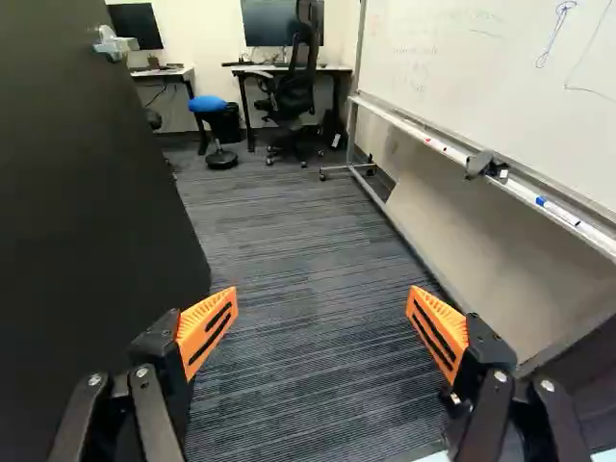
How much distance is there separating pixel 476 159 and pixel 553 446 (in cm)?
87.5

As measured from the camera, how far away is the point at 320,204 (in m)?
1.86

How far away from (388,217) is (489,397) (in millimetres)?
1571

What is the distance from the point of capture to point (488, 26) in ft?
2.36

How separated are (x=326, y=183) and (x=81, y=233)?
1.87m

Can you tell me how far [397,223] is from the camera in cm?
153.3

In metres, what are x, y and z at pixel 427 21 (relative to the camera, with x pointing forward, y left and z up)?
(0.965, -0.473, 0.940)

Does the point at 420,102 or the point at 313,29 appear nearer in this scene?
the point at 420,102

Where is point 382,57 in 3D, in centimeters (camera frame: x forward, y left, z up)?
(134.4, -38.5, 108.4)

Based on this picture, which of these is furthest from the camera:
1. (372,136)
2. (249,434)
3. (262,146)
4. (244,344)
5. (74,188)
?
(262,146)

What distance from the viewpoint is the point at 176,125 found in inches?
113.89

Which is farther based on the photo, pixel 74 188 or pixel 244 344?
pixel 244 344

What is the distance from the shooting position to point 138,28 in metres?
2.10

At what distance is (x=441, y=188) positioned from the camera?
3.986ft

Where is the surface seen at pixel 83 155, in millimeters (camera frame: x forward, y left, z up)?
(443, 459, 169)

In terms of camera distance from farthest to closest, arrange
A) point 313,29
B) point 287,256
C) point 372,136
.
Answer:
point 372,136, point 313,29, point 287,256

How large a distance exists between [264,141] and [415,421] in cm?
308.2

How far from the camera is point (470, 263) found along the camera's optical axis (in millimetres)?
1065

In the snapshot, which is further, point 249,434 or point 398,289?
point 398,289

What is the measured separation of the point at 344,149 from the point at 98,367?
281.0 centimetres

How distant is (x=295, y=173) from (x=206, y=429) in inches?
79.22

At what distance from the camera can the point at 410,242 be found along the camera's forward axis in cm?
140.0

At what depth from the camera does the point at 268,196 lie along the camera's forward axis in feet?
6.39
